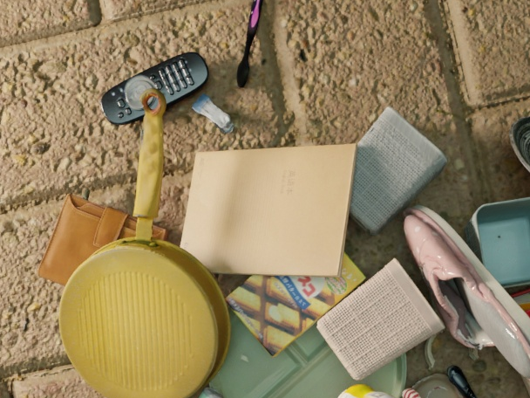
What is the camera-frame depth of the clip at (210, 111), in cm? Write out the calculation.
Edges: (196, 99), (232, 131)
True size across the view ≈ 5.7 cm
Size in the image = √((232 − 196)² + (131 − 99)²) = 48 px
Focal length ≈ 800 px
Distance from the camera = focal length × true size ÷ size in the image = 800 × 5.7 ÷ 48 = 95.0 cm
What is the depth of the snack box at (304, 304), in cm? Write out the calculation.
Edges: (252, 334), (346, 253)
True size across the view ≈ 14.1 cm
Size in the image = √((346 − 252)² + (334 − 253)²) = 124 px
Distance from the camera = focal length × true size ÷ size in the image = 800 × 14.1 ÷ 124 = 91.0 cm
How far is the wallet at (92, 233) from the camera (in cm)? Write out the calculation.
Edges: (94, 203), (63, 285)
True size across the view ≈ 10.5 cm
Size in the image = √((94 − 63)² + (285 − 203)²) = 88 px
Distance from the camera = focal length × true size ÷ size in the image = 800 × 10.5 ÷ 88 = 95.5 cm
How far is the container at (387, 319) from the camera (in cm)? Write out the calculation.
Edges: (334, 354), (421, 291)
True size across the view ≈ 11.6 cm
Size in the image = √((421 − 334)² + (354 − 291)²) = 107 px
Distance from the camera = focal length × true size ÷ size in the image = 800 × 11.6 ÷ 107 = 86.7 cm
